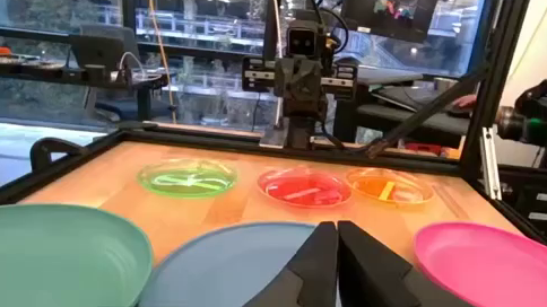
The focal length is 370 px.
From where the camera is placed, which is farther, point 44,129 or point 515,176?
point 44,129

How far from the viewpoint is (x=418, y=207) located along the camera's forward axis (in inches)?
23.36

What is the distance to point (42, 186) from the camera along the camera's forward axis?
1.773 feet

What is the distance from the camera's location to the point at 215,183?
0.610 m

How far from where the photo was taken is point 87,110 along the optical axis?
2.835m

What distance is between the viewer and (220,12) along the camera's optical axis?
10.467 feet

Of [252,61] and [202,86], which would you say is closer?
[252,61]

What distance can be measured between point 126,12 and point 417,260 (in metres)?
3.403

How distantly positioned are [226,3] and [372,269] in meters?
3.375

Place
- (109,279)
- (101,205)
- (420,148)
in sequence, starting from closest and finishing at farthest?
(109,279)
(101,205)
(420,148)

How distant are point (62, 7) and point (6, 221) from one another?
3438 mm

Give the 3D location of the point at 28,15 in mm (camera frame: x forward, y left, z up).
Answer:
(3246, 2038, 1152)

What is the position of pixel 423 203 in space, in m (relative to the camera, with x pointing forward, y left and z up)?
(0.606, -0.256, -0.086)

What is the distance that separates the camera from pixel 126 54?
2.121m

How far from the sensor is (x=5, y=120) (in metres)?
3.393

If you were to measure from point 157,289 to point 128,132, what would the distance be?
518 mm

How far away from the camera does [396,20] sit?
116.7 cm

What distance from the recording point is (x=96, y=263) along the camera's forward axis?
38.1cm

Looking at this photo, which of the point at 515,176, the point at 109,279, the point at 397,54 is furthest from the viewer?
the point at 397,54

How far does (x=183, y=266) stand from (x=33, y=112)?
361.3 cm

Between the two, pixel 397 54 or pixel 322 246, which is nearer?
pixel 322 246

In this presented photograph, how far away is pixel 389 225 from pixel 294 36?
0.327 meters

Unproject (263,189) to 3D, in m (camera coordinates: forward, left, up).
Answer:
(0.595, 0.015, -0.058)
